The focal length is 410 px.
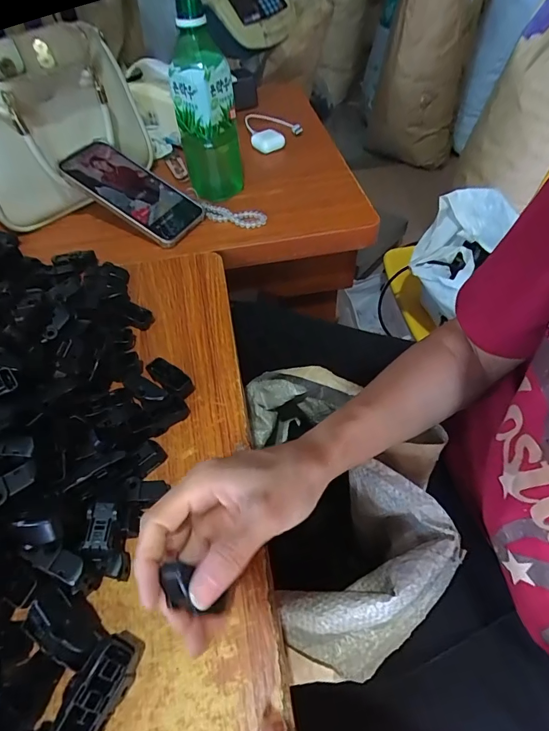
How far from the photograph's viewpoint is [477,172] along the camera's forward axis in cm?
107.8

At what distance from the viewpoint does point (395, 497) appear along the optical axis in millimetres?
323

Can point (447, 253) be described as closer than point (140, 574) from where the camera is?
No

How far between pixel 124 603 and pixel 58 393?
16.2 cm

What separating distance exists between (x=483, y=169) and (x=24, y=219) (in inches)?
42.36

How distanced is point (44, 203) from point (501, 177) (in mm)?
1057

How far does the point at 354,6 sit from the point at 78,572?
221.2cm

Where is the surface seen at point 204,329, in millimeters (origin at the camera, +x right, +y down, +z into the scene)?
(-70, -36, 402)

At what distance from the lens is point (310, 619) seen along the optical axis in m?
0.309

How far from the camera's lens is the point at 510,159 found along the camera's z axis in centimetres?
101.3

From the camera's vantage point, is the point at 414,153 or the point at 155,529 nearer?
the point at 155,529

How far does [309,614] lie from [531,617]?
147mm

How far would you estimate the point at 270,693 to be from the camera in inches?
9.24

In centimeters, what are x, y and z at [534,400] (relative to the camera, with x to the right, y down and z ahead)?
(15.4, 2.1, 24.2)

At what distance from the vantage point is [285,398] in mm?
490

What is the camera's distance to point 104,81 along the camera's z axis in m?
0.494

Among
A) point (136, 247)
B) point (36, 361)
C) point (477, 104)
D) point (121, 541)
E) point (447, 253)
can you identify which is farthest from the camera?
point (477, 104)

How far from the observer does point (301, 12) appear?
110.2 centimetres

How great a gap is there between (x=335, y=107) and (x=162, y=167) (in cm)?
156.4

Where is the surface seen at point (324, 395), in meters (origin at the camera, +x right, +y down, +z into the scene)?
(0.060, 0.036, 0.490)

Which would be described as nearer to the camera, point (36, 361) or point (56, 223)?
point (36, 361)

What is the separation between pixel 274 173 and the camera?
1.889ft

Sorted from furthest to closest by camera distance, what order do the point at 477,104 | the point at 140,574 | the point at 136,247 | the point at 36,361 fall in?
1. the point at 477,104
2. the point at 136,247
3. the point at 36,361
4. the point at 140,574
